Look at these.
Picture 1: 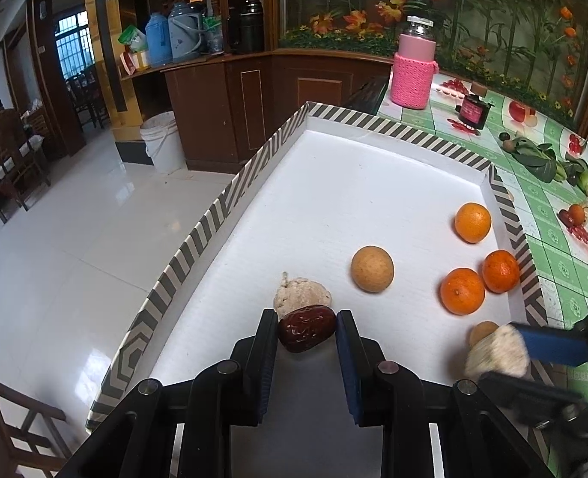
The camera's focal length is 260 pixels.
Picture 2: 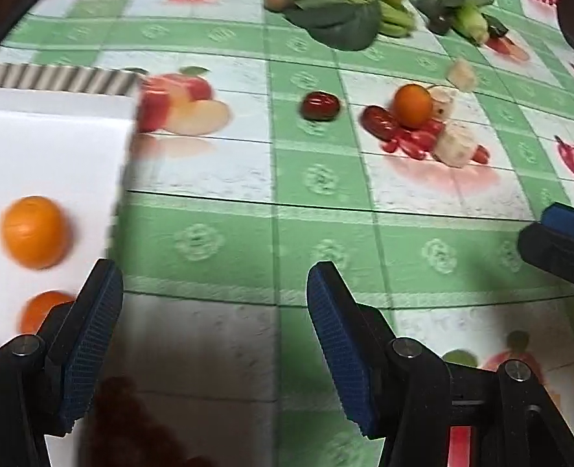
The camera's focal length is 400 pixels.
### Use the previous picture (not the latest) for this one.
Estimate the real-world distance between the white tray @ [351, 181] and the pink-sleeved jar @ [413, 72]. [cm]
The distance of the white tray @ [351, 181] from the pink-sleeved jar @ [413, 72] is about 32.3 centimeters.

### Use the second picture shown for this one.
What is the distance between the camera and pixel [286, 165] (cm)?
Along the camera's viewing axis, pixel [286, 165] is 23.6 centimeters out.

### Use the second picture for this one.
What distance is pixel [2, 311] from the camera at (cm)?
Measured from the camera, pixel [2, 311] is 14.7 centimeters away.

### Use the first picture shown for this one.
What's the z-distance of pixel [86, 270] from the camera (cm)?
Seen from the camera, pixel [86, 270] lies at a depth of 110.5 centimeters.

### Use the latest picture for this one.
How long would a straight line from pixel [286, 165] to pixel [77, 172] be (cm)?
Measured in 3D, the distance from pixel [286, 165] to pixel [77, 172] is 12.2 centimeters.

